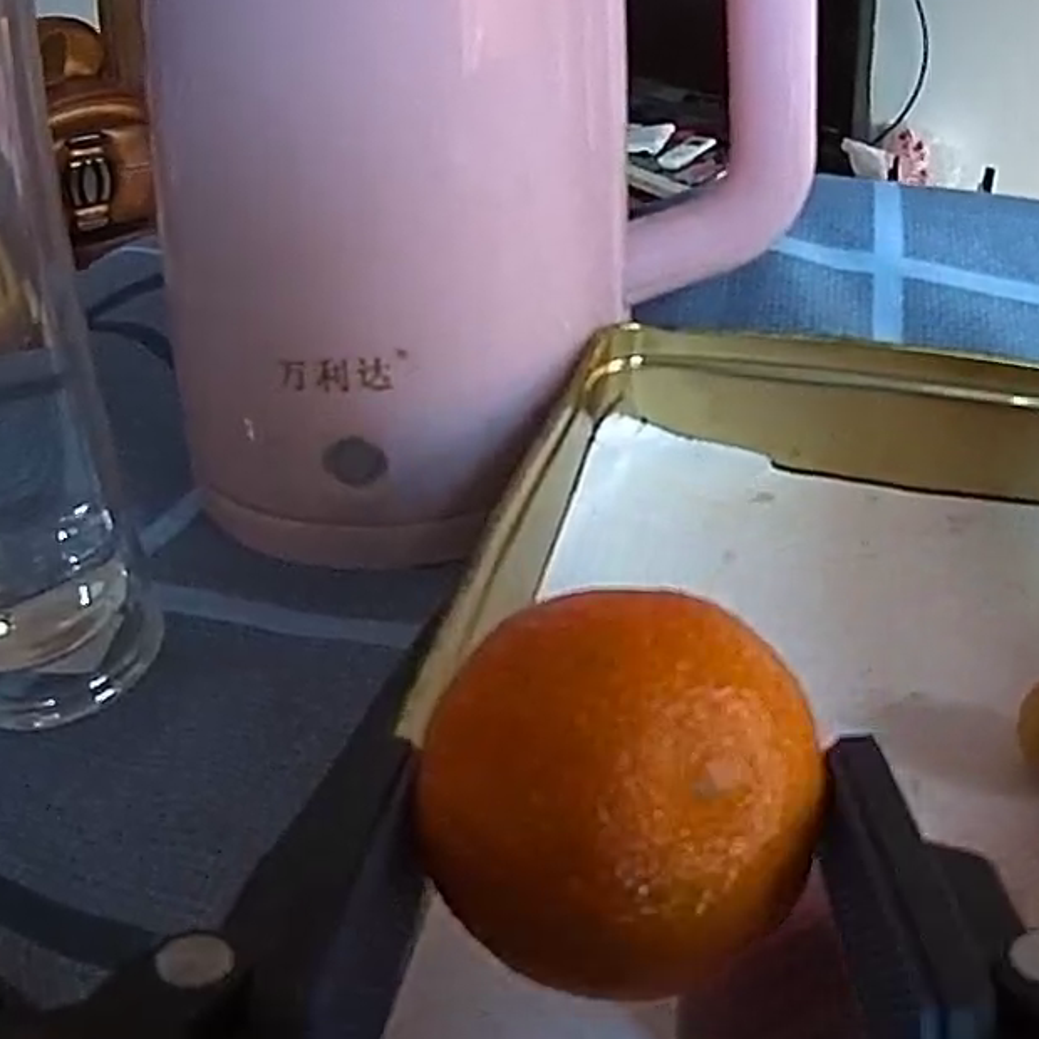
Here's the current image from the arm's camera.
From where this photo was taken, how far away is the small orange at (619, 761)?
I'd estimate 9.6 cm.
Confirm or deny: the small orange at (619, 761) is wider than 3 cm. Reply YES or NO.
YES
